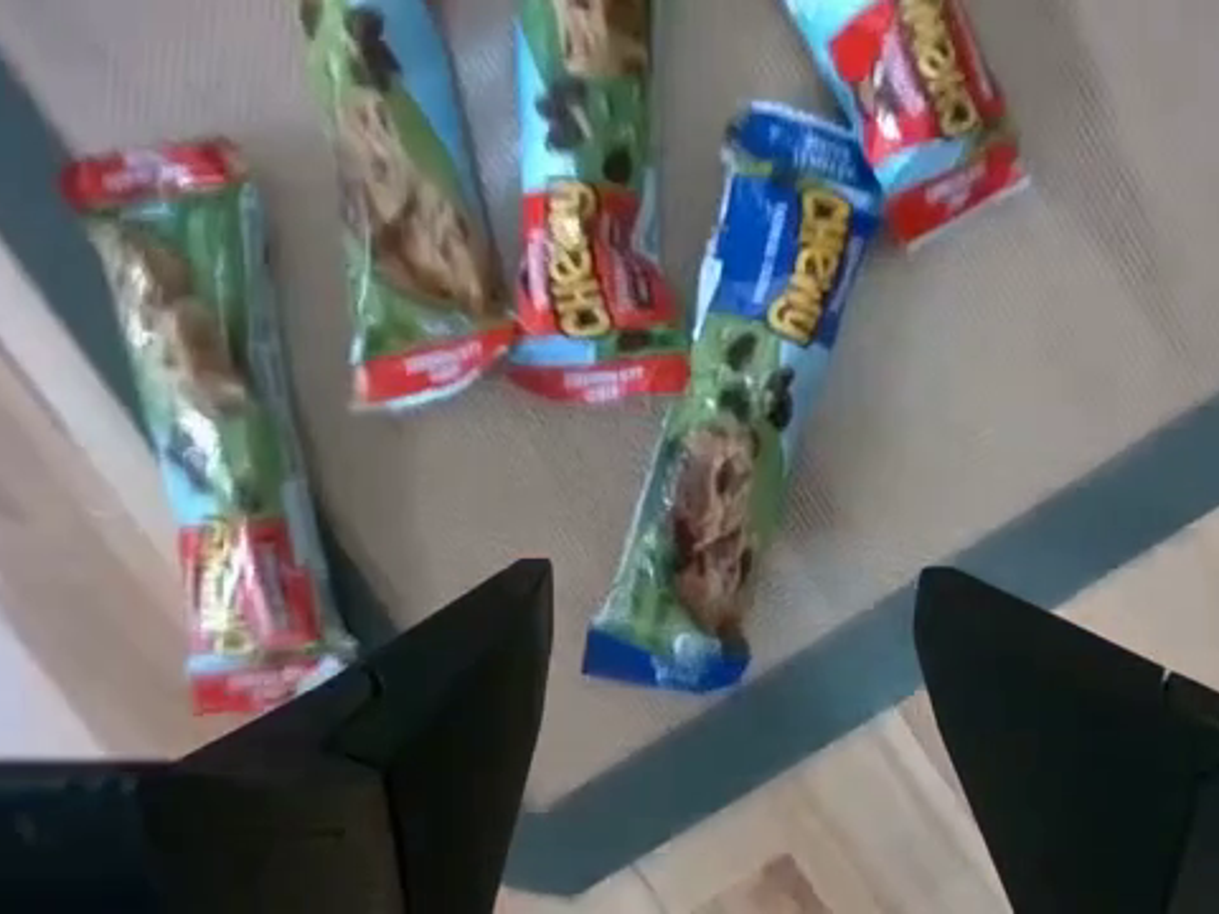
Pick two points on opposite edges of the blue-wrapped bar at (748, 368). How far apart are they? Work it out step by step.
Physical span ≈ 14.0 cm
Opposite edges: (662, 686), (817, 118)
Apparent span = sqrt((817 - 662)^2 + (686 - 118)^2) = 589 px
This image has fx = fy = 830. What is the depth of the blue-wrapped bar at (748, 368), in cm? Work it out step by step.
Distance from the camera = focal length * physical span / apparent span = 830 * 14.0 / 589 = 19.7 cm
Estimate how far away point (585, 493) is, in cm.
21.2
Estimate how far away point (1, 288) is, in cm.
20.5
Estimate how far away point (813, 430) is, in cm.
21.1
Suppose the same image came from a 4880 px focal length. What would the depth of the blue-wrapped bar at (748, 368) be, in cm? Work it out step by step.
Distance from the camera = focal length * physical span / apparent span = 4880 * 14.0 / 589 = 116.0 cm
